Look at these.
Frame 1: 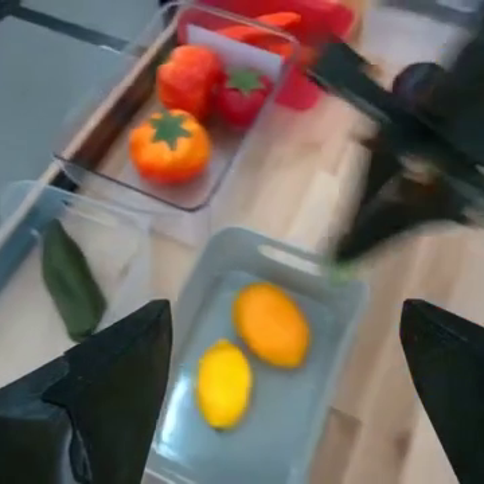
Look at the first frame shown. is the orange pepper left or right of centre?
Left
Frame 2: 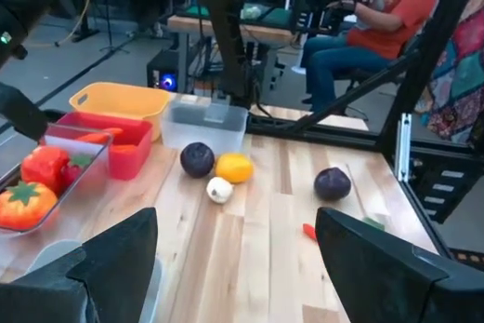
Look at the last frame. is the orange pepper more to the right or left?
Left
